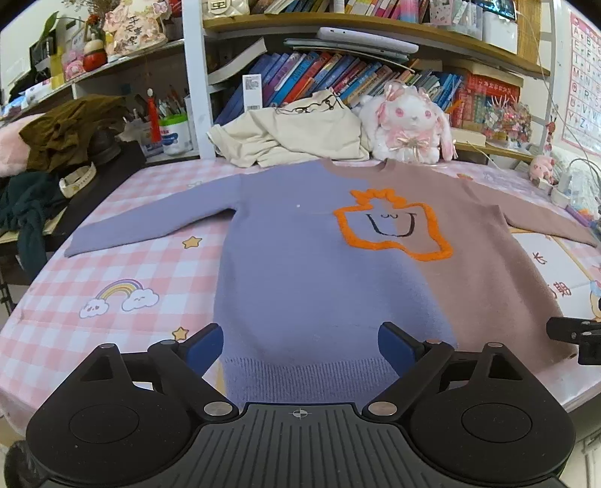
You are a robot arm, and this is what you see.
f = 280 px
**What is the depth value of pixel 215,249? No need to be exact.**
The camera is 32 centimetres from pixel 215,249.

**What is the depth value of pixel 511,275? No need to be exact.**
The camera is 26 centimetres from pixel 511,275.

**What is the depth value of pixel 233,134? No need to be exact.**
The camera is 54 centimetres from pixel 233,134.

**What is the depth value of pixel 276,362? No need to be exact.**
The camera is 20 centimetres from pixel 276,362.

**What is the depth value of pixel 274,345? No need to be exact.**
The camera is 21 centimetres from pixel 274,345.

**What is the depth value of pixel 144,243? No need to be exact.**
The camera is 34 centimetres from pixel 144,243.

